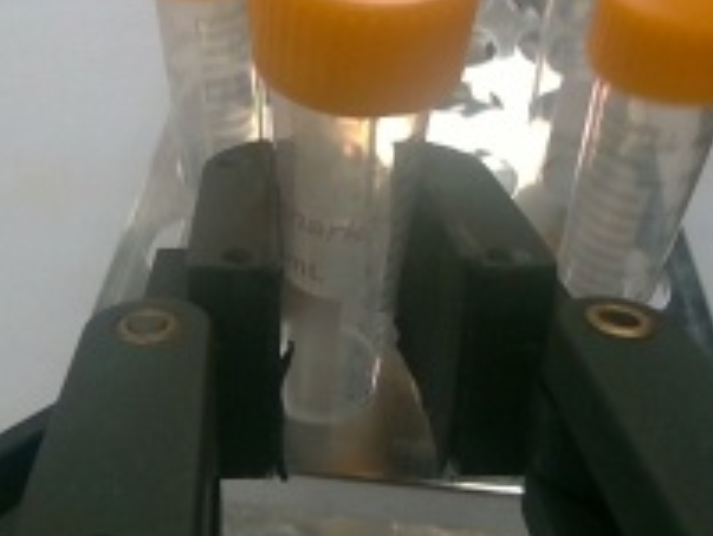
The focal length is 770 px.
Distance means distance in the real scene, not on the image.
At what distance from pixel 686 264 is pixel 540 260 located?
72mm

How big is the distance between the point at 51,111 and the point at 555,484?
0.25 m

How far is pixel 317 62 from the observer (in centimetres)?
6.9

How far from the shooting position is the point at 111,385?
64 mm

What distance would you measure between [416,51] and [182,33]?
61 millimetres

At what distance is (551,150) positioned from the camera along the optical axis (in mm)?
156

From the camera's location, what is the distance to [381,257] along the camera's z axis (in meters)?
0.09

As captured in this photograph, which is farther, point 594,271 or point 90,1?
point 90,1

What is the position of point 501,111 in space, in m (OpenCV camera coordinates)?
(0.030, -0.033, 0.165)

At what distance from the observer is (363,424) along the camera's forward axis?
0.10 m

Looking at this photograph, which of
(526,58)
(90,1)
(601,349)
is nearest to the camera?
(601,349)

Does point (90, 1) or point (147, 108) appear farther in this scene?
point (90, 1)

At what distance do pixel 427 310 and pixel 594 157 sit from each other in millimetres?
40

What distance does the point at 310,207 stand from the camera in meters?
0.08

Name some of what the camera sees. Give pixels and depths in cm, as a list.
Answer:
- orange-capped tube (349, 147): 7.6 cm

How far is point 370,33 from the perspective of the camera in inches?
2.63

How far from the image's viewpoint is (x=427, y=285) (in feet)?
0.29

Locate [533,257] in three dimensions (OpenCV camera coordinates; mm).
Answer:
(17, -1, 79)
